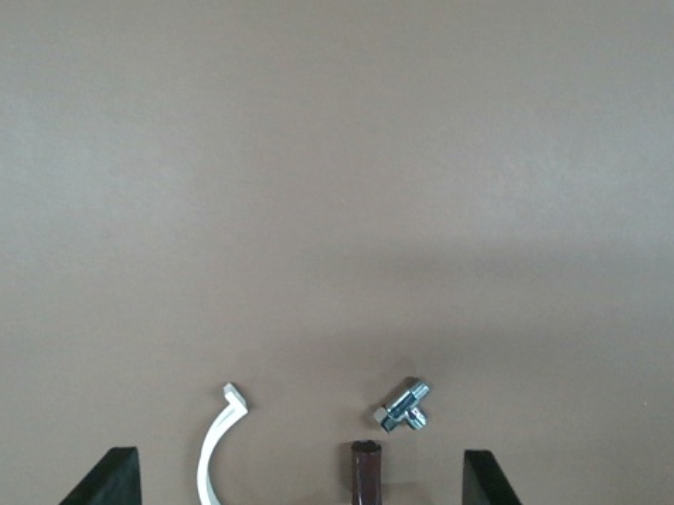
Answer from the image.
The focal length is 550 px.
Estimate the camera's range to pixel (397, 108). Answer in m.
~0.515 meters
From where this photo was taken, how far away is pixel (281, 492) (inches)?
~20.7 inches
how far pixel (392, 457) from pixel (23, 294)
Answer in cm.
~37.8 centimeters
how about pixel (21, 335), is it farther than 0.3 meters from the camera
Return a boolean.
True
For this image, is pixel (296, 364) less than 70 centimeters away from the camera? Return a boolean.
True
